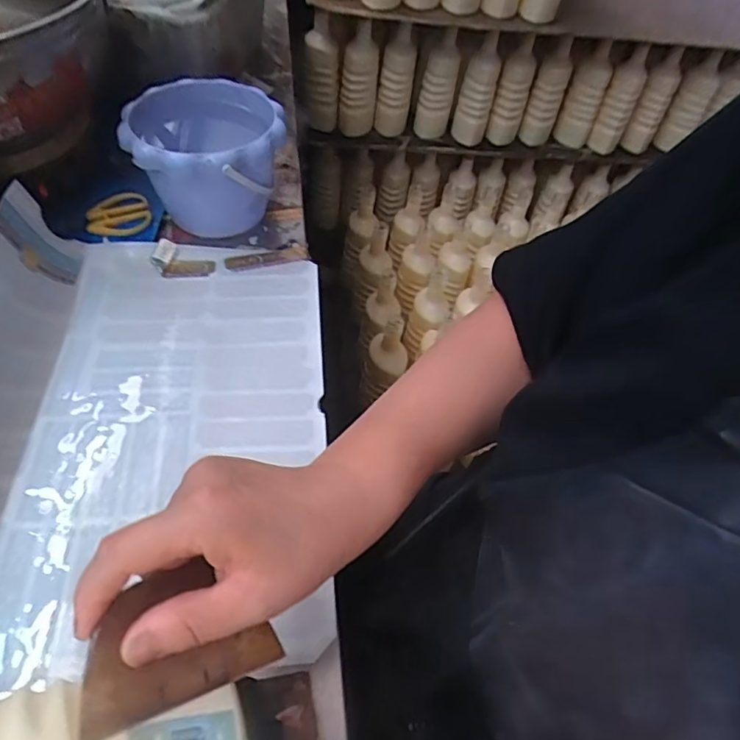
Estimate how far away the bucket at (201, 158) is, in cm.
57.9
